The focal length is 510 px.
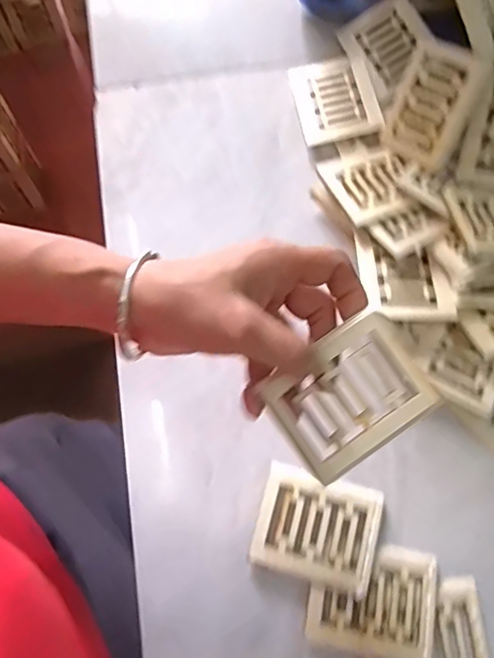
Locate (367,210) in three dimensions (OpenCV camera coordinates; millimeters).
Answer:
(93, -91, 396)

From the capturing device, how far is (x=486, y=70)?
0.369 m

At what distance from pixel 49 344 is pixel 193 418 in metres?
0.774

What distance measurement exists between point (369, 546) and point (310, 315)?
17.0cm

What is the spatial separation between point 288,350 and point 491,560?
23.4 centimetres

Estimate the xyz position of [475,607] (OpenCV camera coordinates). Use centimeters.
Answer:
(15.1, 18.4, 34.0)

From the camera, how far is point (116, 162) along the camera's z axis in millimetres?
443

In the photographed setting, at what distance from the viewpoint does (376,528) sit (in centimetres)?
35.2

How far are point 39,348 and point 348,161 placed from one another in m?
0.834

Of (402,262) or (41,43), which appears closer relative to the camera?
(402,262)

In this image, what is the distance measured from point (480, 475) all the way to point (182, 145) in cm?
35.6

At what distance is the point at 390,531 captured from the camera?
0.352m

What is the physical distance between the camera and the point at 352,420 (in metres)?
0.280

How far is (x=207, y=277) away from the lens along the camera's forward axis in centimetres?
25.2

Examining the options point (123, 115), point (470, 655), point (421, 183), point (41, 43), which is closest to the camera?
point (470, 655)

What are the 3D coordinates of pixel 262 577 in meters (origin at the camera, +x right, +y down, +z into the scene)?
(0.010, 0.166, 0.342)

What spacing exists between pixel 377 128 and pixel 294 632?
39.0 centimetres

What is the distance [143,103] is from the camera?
46.1 centimetres

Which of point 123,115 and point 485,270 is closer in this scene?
point 485,270

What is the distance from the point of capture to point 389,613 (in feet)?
1.095

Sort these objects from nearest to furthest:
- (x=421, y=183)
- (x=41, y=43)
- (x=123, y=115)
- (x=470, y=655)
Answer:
1. (x=470, y=655)
2. (x=421, y=183)
3. (x=123, y=115)
4. (x=41, y=43)

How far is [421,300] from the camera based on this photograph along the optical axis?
1.233 feet

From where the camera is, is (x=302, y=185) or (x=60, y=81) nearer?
(x=302, y=185)
